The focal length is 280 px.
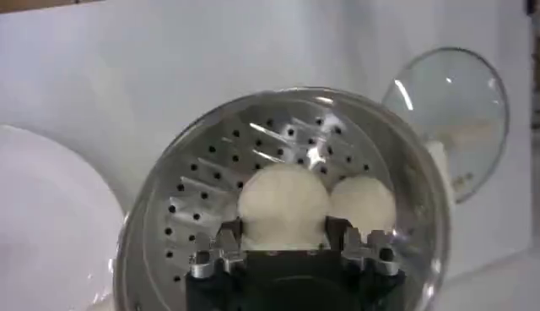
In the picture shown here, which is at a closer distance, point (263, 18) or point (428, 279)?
point (428, 279)

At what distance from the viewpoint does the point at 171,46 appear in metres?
0.378

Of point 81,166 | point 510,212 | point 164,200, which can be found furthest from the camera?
point 510,212

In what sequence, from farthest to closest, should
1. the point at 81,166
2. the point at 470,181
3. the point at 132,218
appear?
the point at 470,181, the point at 81,166, the point at 132,218

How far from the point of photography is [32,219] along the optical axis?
0.362 metres

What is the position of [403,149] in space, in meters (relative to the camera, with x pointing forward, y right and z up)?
(0.262, 0.126, 0.010)

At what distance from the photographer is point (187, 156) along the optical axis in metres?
0.260

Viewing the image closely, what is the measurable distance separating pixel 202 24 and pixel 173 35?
0.138ft

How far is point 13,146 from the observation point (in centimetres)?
33.6

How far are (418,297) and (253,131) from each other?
23.6 centimetres

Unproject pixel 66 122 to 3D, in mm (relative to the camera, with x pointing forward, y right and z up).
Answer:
(359, -272, 48)

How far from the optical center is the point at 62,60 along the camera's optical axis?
349 millimetres

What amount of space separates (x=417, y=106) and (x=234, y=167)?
0.376 m

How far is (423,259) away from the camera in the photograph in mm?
281

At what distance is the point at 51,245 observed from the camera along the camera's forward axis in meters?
0.371

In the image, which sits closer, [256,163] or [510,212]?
[256,163]

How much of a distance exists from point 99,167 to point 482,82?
668mm

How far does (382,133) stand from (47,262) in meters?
0.461

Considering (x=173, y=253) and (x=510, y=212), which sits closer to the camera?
(x=173, y=253)

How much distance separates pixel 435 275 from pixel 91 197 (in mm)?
419

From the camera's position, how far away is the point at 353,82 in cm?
45.0

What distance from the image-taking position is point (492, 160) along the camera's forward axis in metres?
0.531

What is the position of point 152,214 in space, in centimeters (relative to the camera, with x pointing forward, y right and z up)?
(25.9, -11.3, -5.2)
